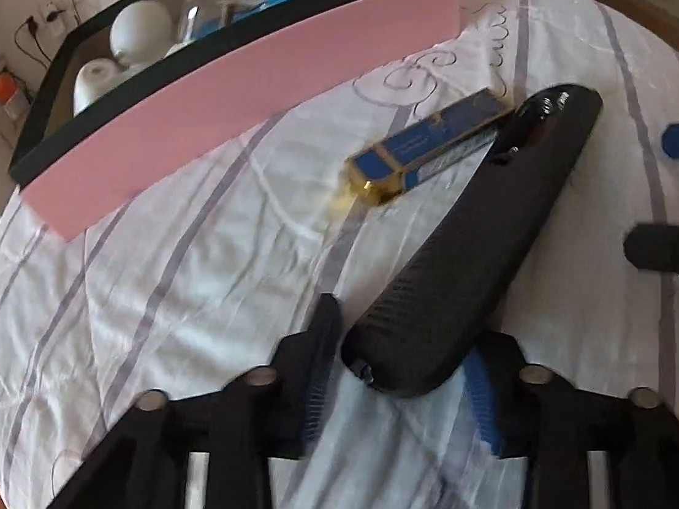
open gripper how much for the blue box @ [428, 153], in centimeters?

Around 2.3 cm

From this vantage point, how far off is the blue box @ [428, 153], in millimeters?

Around 148 mm

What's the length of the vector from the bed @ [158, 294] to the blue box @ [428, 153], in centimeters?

Around 12.5 cm

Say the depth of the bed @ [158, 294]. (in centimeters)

Around 13.0 cm

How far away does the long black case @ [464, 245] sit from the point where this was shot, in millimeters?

Around 111 mm

